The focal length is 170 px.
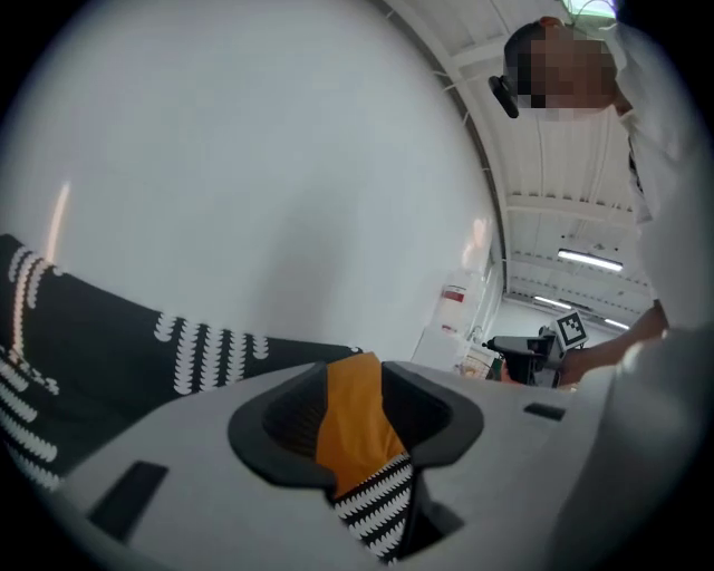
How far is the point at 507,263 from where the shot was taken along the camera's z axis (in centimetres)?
312.7

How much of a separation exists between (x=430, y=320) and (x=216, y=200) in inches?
52.35

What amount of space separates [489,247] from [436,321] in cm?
182.1

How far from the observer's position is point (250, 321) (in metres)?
0.448

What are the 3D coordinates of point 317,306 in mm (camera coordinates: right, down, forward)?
(-128, 88, 587)

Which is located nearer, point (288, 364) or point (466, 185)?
point (288, 364)

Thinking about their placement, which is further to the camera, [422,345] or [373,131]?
[422,345]

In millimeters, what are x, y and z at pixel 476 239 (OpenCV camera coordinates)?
(1347, -461, 1573)

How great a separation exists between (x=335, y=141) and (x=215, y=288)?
613 millimetres

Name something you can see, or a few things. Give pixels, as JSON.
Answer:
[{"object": "cover", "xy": [113, 346]}, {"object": "pillow", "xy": [347, 447]}]

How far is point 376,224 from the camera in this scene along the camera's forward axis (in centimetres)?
68.1

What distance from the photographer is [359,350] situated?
0.726 metres

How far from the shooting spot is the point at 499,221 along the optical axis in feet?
7.324

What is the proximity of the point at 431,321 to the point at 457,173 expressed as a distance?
1190 millimetres

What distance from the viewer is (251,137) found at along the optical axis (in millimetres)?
347

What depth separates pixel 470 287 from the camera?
1.031 metres

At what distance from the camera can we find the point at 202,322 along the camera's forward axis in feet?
1.179

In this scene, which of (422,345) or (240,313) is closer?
(240,313)
